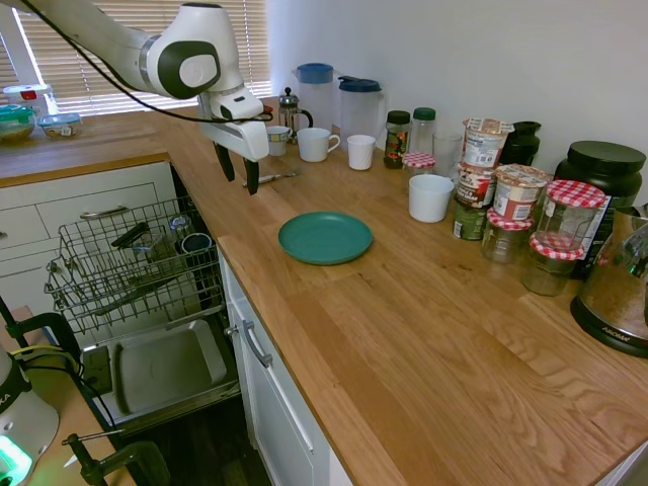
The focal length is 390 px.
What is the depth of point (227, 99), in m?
0.699
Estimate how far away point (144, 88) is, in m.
0.648
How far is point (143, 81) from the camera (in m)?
0.628
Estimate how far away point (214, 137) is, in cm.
80.7
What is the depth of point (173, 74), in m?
0.595
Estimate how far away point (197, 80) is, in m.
0.625
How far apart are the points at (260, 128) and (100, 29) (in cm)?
28.0
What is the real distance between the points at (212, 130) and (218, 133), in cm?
2.4
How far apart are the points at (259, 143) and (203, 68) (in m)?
0.155
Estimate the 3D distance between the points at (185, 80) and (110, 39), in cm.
14.0
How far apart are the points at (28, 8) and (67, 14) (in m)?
0.104
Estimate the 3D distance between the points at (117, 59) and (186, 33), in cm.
12.7
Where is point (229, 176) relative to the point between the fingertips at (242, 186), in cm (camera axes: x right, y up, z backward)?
-3.2, 2.4, -1.2
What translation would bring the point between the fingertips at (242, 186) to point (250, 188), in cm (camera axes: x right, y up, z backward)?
2.7, -1.1, 4.7
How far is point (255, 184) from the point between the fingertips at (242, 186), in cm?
5.7
